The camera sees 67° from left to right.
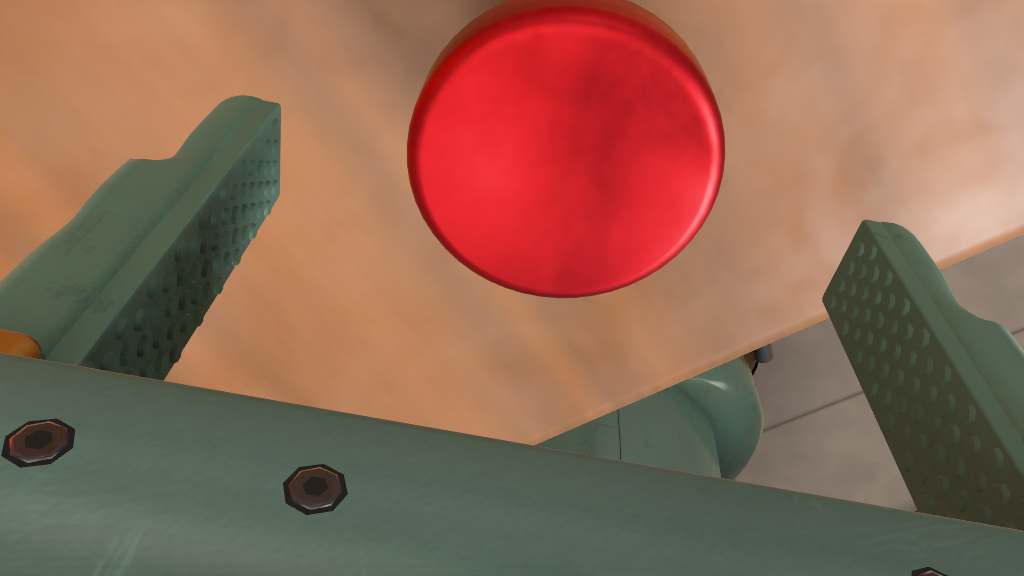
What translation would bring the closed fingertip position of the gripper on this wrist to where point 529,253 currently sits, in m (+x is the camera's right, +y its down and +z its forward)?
(-0.007, 0.008, 0.030)

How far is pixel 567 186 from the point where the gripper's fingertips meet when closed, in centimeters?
2.0

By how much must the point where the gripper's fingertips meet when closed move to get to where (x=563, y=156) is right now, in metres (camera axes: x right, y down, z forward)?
(0.000, -0.012, 0.015)

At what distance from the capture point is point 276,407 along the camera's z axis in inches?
2.57

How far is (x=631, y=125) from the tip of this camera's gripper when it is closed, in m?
0.03

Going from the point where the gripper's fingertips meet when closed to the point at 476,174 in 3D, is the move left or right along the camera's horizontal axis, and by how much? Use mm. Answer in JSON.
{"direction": "left", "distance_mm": 19}

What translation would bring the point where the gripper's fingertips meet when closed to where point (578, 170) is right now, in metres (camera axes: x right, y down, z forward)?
(0.004, -0.010, 0.017)

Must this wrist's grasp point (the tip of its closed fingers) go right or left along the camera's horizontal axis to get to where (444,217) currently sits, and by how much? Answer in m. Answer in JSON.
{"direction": "left", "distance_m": 0.026}

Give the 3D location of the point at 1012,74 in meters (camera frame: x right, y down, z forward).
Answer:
(0.139, -0.059, 0.216)

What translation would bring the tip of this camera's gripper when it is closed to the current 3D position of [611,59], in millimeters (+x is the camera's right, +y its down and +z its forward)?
(9, -29, 3)

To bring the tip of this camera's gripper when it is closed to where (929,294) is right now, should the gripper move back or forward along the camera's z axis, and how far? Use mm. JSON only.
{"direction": "back", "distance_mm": 22}

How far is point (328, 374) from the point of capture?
295mm

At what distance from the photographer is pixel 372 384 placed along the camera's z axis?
297mm

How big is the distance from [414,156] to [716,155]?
0.07m

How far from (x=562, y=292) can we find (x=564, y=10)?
0.07 m

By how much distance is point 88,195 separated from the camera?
255mm

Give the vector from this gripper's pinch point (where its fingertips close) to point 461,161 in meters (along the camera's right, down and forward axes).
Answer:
(-0.022, -0.012, 0.017)

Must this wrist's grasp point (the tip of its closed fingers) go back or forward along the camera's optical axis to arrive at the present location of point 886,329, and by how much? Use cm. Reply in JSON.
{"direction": "back", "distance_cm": 1.9}

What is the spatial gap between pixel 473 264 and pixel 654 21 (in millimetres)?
67

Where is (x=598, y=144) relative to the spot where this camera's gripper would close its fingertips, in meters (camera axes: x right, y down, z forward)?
(0.008, -0.014, 0.013)
